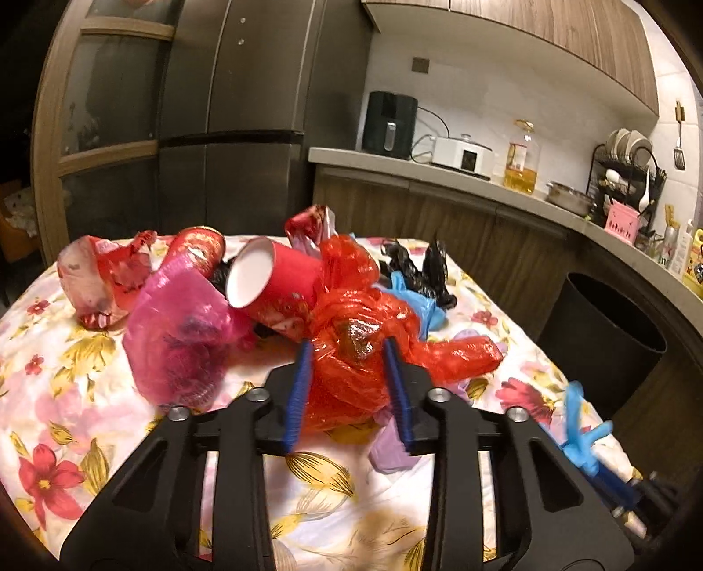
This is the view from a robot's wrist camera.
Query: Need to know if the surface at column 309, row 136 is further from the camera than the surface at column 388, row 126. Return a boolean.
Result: False
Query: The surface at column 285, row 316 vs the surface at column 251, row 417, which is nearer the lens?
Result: The surface at column 251, row 417
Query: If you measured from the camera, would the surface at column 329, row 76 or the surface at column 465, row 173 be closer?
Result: The surface at column 329, row 76
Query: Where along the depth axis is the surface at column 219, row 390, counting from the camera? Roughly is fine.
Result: 6 inches
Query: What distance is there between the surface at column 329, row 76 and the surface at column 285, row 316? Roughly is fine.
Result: 37 inches
